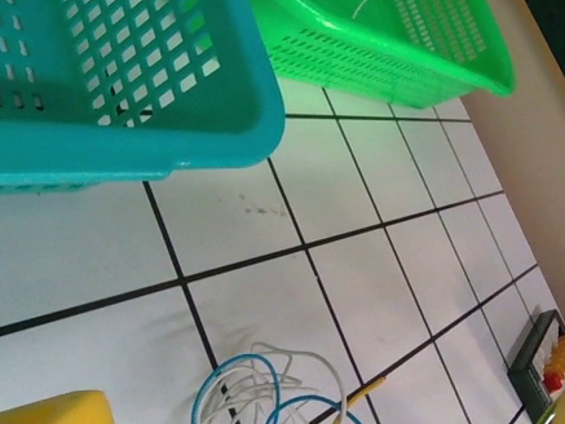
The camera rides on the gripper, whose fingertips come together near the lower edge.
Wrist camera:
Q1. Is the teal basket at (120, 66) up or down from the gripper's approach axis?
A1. up

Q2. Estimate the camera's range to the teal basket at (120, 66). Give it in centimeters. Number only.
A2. 23.7

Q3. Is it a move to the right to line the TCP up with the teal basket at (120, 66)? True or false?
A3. false

